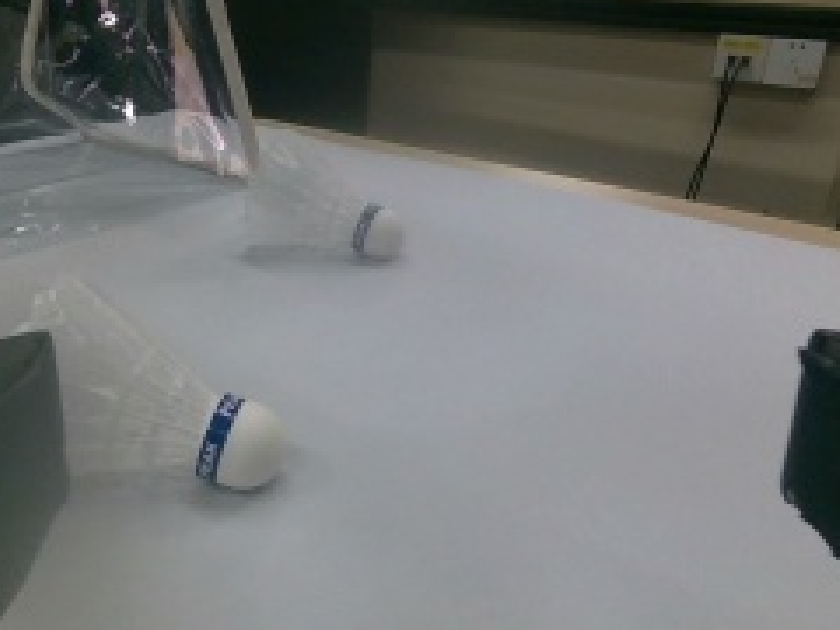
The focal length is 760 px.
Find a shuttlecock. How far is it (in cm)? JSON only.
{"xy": [148, 421], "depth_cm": 21.8}
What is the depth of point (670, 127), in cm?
148.2
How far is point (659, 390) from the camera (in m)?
0.28
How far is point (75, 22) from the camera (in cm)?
40.7
